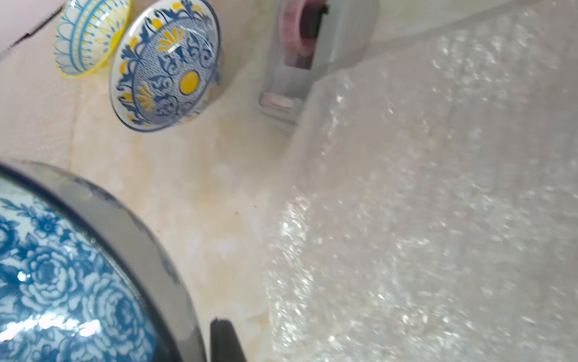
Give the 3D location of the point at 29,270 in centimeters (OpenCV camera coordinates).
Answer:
(-9.2, 3.0, 11.0)

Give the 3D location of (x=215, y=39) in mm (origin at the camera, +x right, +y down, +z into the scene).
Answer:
(-64, -114, 289)

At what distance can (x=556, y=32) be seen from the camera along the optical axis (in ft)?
0.803

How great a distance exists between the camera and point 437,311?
0.239m

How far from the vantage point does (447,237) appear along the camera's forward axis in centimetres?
24.4

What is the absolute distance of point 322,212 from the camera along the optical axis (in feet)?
0.889

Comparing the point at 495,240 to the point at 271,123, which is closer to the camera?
the point at 495,240

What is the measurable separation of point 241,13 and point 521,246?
265mm

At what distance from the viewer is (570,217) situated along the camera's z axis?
0.228m

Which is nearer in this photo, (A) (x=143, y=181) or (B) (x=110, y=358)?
(B) (x=110, y=358)

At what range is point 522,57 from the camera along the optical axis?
24.8cm

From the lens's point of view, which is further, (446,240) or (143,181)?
(143,181)

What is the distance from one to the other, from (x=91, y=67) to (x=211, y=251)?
0.817 feet

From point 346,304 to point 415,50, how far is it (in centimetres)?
16.8

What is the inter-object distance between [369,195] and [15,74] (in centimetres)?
56.0

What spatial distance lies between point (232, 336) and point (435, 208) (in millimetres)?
190

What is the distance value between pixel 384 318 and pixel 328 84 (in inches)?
5.65

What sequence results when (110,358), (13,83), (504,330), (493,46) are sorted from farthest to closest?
(13,83) → (493,46) → (504,330) → (110,358)

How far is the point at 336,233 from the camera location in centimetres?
26.5

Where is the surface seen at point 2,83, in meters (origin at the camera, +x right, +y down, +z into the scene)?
(-0.479, -0.150, 0.485)

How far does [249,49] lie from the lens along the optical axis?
318 millimetres

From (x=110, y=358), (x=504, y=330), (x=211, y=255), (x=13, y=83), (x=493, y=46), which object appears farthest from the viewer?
(x=13, y=83)

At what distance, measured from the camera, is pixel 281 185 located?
0.286 m
